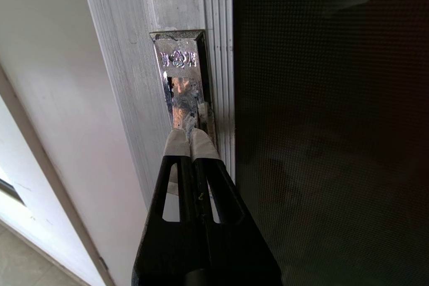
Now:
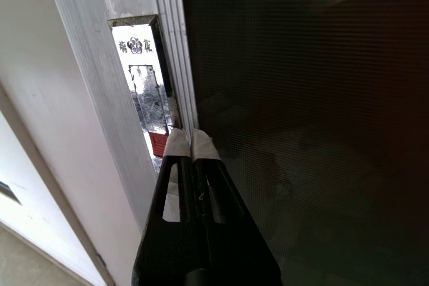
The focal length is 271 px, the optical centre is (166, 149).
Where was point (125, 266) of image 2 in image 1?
[127, 271]
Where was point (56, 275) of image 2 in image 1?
[57, 277]
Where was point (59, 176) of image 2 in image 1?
[65, 179]
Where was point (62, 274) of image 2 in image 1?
[62, 276]
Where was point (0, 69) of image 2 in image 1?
[11, 71]
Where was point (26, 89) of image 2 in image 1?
[36, 91]
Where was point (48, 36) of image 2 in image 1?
[61, 40]
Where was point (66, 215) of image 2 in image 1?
[70, 217]
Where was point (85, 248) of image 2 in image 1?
[88, 252]
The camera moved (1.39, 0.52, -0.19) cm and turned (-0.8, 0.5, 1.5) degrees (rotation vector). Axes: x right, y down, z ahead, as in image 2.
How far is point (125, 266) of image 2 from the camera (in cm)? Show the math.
Same point in image 1: (127, 271)
Lens distortion: small
Corrected for the turn = (127, 271) rotated by (0.8, -0.5, -1.5) degrees = (128, 268)
Disparity in x = 128 - 125 = 3 px, too small to triangulate
Estimated depth: about 106.2 cm
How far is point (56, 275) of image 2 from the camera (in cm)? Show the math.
Same point in image 1: (57, 277)
Lens distortion: small
Corrected for the turn = (57, 277) rotated by (0.8, -0.5, -1.5) degrees = (58, 276)
Disparity in x = 58 - 56 = 2 px, too small to triangulate
Estimated depth: about 163.4 cm
